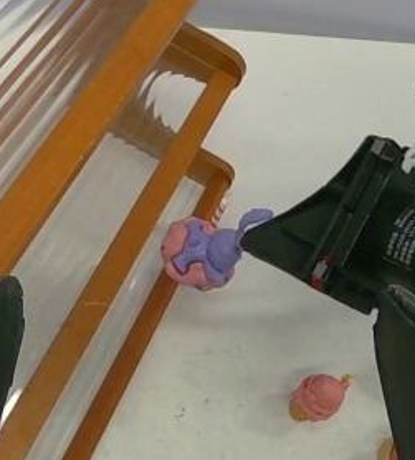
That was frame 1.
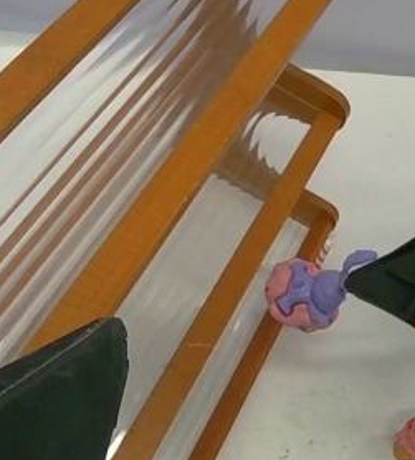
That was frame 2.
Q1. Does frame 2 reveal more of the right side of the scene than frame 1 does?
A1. no

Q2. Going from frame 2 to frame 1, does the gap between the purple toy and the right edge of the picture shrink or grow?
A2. grow

